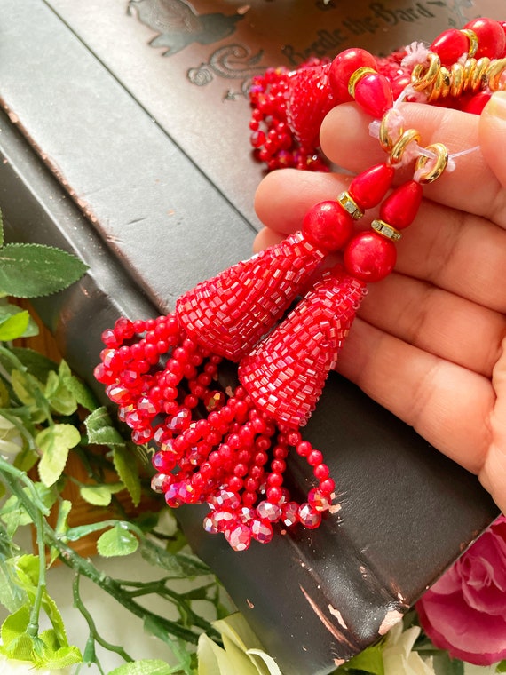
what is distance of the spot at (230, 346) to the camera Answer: roughly 22.2 cm
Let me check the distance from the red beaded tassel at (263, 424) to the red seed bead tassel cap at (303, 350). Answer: roughly 2.0 cm
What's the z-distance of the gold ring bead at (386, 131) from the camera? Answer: roughly 21.0 cm
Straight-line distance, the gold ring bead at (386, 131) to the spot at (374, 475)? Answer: roughly 7.8 cm
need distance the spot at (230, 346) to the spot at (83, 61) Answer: roughly 10.8 cm
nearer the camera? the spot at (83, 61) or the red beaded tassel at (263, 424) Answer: the red beaded tassel at (263, 424)
